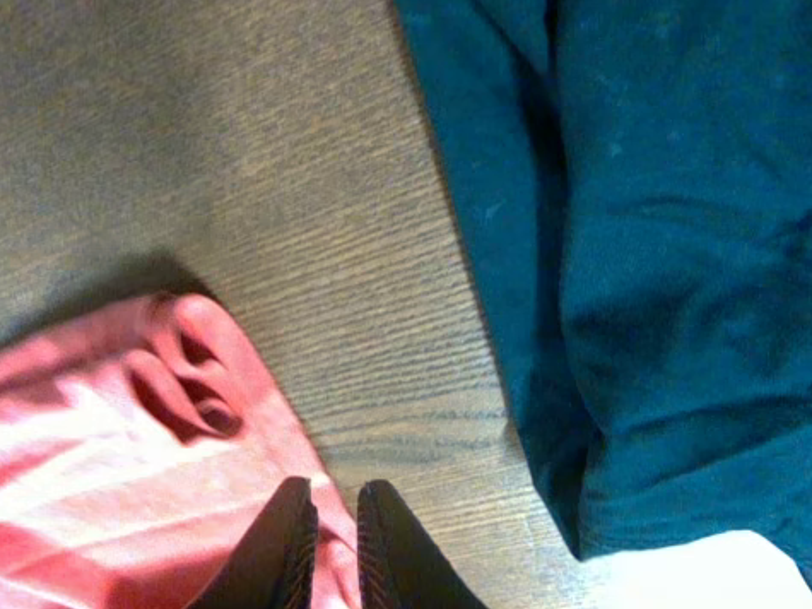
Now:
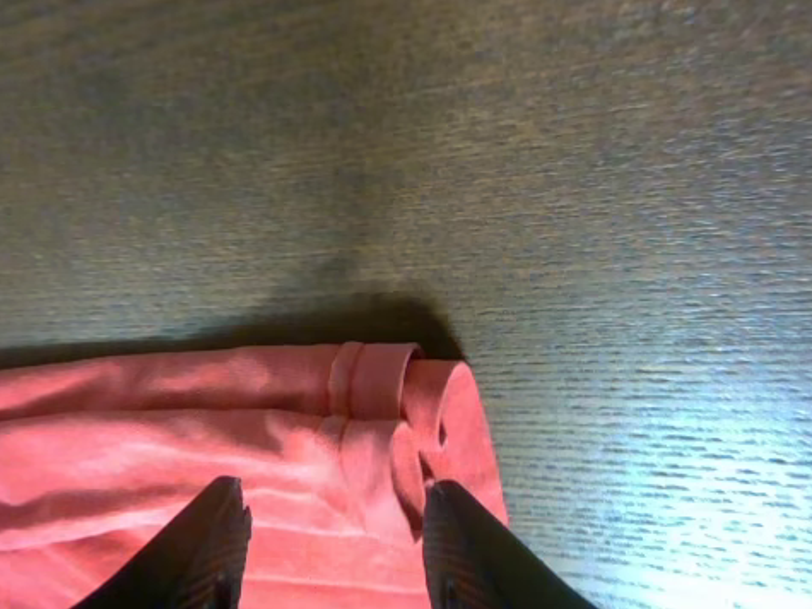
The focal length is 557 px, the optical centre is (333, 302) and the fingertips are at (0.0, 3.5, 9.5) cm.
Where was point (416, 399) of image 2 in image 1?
[150, 328]
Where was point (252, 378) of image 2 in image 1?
[44, 354]
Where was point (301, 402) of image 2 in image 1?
[81, 361]
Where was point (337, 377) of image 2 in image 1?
[101, 332]
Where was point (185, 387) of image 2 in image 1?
out of view
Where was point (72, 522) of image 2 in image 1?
out of view
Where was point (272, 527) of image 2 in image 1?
[119, 480]
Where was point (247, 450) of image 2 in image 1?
[54, 413]
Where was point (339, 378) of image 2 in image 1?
[102, 333]
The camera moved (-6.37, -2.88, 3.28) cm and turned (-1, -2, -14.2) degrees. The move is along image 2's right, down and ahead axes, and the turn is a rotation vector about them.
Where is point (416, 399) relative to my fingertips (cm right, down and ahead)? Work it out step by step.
Same point in image 1: (150, 328)
Lens distortion: small
With the camera's turn undone = (150, 328) rotated by (1, 2, 14.2) degrees = (172, 275)
Shift in x = 172 - 416 = -244 px
Pixels from centre = 172 - 333 = -161 px
Depth = (focal length × move right - pixels from centre × move ahead) / shift = (557 × (-6.37) - (-161) × 3.28) / (-244) = (-3548.09 - (-528.08)) / (-244) = -3020.01 / (-244) = 12.4 cm
Right of the camera = (x - centre x) × depth / focal length = (416 - 333) × 12.4 / 557 = 1.8 cm
Down from the camera = (y - centre y) × depth / focal length = (399 - 302) × 12.4 / 557 = 2.2 cm
Offset = (right, down, depth) - fingertips = (1.8, 2.2, 12.4) - (0.0, 3.5, 9.5) = (1.8, -1.3, 2.9) cm
Between the fingers? no
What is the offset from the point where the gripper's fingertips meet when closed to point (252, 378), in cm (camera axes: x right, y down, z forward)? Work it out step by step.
Same point in image 1: (44, 354)
Lens distortion: small
With the camera's turn undone = (44, 354) rotated by (1, 2, 14.2) degrees = (66, 275)
Shift in x = 66 - 252 = -186 px
Pixels from centre = 66 - 333 = -267 px
Depth = (focal length × move right - pixels from centre × move ahead) / shift = (557 × (-6.37) - (-267) × 3.28) / (-186) = (-3548.09 - (-875.76)) / (-186) = -2672.33 / (-186) = 14.4 cm
Right of the camera = (x - centre x) × depth / focal length = (252 - 333) × 14.4 / 557 = -2.1 cm
Down from the camera = (y - centre y) × depth / focal length = (378 - 302) × 14.4 / 557 = 2.0 cm
Offset = (right, down, depth) - fingertips = (-2.1, 2.0, 14.4) - (0.0, 3.5, 9.5) = (-2.1, -1.5, 4.9) cm
Between the fingers? no
